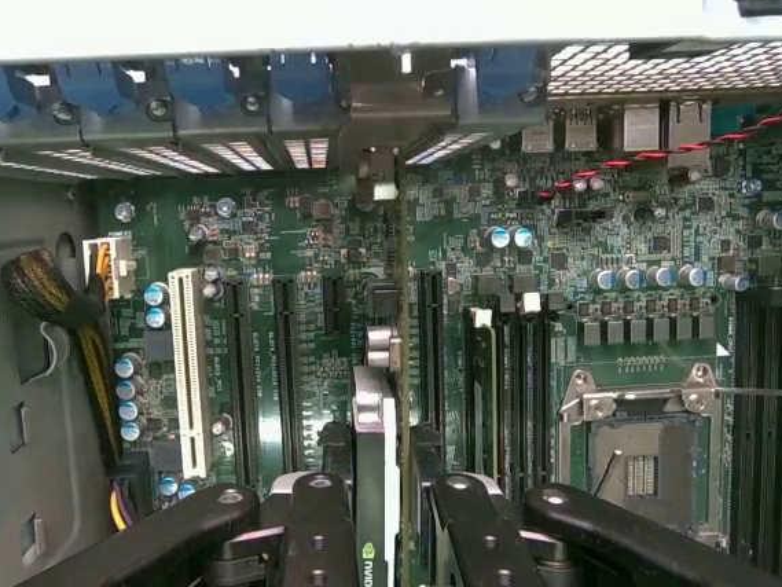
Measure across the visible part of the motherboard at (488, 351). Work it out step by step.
Actual span ≈ 28.9 cm
Edges: (117, 367), (770, 339)
Apparent span = √((770 - 117)² + (367 - 339)²) = 654 px
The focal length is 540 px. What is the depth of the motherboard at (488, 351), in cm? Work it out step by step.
Distance = focal length · actual span / apparent span = 540 · 28.9 / 654 = 23.9 cm
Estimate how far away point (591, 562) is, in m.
0.090
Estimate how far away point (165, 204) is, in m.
0.228
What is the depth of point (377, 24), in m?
0.078
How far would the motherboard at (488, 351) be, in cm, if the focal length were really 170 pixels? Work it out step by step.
Distance = focal length · actual span / apparent span = 170 · 28.9 / 654 = 7.5 cm
